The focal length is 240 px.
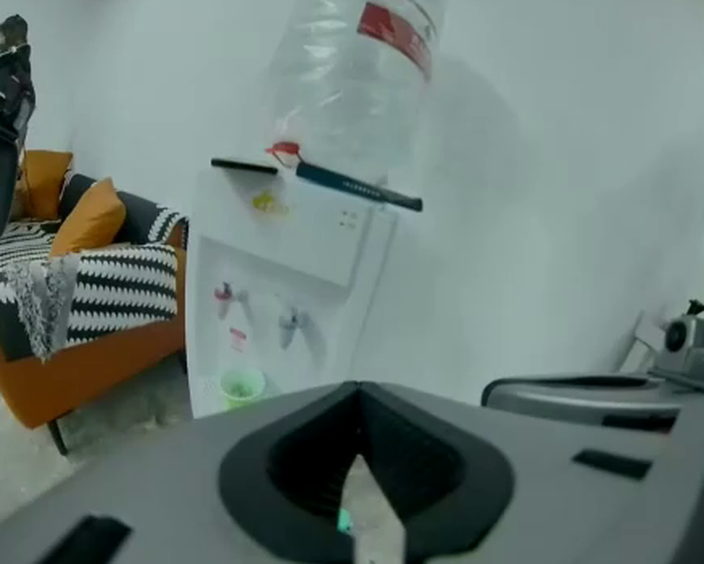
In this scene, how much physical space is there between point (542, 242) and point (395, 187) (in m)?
0.370

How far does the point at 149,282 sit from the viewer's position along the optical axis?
1.915 feet

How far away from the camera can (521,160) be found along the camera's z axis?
1.431ft

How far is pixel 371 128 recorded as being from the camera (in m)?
0.308

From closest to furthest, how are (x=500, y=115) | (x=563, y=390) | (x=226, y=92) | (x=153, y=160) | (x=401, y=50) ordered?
(x=563, y=390), (x=401, y=50), (x=500, y=115), (x=226, y=92), (x=153, y=160)

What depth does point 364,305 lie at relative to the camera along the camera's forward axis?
29.1 cm

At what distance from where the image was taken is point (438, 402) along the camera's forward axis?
81mm

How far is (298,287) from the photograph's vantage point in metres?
0.341

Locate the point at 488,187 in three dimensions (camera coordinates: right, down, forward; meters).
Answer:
(0.307, -0.209, 0.474)

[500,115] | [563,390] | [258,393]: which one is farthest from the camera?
[500,115]

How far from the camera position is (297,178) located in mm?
273

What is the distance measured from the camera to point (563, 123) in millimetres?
380

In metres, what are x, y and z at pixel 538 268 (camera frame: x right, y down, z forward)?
(0.441, -0.027, 0.486)

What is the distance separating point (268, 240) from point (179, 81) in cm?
95.4

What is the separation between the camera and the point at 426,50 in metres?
0.275

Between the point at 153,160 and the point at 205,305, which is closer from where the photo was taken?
the point at 205,305

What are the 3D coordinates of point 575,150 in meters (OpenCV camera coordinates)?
(0.517, -0.296, 0.388)

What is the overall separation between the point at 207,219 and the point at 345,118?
24.3cm

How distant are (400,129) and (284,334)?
356 millimetres

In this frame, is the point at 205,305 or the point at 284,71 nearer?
the point at 284,71

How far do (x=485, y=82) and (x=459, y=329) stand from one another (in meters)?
0.601

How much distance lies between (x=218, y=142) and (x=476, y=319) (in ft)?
2.992
